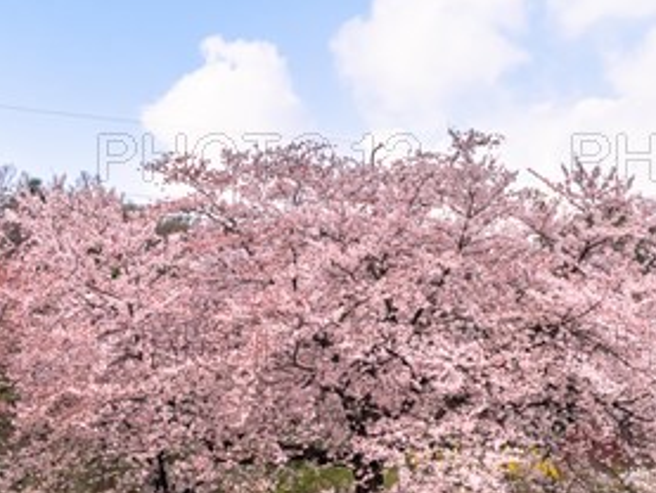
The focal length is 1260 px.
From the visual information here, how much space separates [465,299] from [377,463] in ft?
7.23

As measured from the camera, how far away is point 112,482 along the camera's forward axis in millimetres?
19607

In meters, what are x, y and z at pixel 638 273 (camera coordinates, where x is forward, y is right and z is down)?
(18.27, 4.50, 0.39)

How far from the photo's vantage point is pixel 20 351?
18333mm

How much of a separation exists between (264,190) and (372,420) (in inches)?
144

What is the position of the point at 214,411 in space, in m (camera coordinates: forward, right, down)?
(15.71, -1.41, 2.05)

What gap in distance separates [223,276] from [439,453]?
13.1 feet

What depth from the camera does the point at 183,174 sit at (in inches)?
693

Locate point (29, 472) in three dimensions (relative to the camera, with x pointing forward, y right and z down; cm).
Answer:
(1838, -434, 329)

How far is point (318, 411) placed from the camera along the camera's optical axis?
1531 cm

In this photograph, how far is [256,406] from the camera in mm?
15133

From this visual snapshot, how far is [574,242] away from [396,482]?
490 centimetres

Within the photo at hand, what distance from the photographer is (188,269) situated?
17.7 meters

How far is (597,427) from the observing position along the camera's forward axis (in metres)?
15.6

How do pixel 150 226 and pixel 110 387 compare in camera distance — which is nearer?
pixel 110 387

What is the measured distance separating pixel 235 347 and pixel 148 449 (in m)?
1.88

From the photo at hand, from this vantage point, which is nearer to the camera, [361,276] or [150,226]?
[361,276]

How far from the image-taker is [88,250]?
1976 cm

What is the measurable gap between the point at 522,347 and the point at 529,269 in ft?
3.65

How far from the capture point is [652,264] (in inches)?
984

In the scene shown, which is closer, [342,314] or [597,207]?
[342,314]
